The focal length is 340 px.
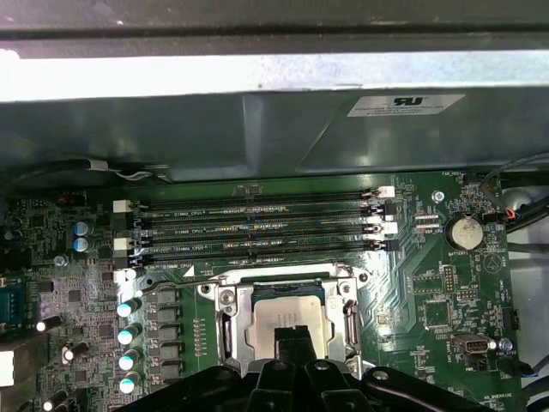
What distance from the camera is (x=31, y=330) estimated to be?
18.7cm

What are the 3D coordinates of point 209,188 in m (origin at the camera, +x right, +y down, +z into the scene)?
(-0.037, -0.013, 0.202)

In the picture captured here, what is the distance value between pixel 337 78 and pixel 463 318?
0.675 feet

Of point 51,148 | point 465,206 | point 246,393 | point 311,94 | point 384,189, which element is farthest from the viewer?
point 465,206

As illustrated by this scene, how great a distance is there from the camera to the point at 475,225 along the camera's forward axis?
207mm

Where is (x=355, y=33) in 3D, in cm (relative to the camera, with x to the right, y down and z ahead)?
(1.4, -3.0, 5.8)

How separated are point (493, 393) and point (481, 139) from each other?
162mm

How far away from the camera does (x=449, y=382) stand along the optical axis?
0.206 meters

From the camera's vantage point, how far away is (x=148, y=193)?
199mm

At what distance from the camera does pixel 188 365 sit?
7.69 inches

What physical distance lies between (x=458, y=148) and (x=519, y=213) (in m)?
0.107

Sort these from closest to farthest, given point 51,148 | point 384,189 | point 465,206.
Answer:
point 51,148
point 384,189
point 465,206

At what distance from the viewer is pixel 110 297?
195 millimetres

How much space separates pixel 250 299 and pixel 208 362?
4.5cm

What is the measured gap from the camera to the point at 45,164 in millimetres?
140

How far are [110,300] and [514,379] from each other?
9.81 inches

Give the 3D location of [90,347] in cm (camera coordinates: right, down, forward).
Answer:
(-10.4, 7.8, 19.2)

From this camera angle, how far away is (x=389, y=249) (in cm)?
19.0

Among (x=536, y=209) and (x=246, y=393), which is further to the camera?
(x=536, y=209)

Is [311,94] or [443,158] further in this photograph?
[443,158]

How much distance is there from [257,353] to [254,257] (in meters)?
0.054

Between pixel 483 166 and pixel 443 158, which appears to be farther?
pixel 483 166

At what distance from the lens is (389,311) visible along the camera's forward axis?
20.6 centimetres
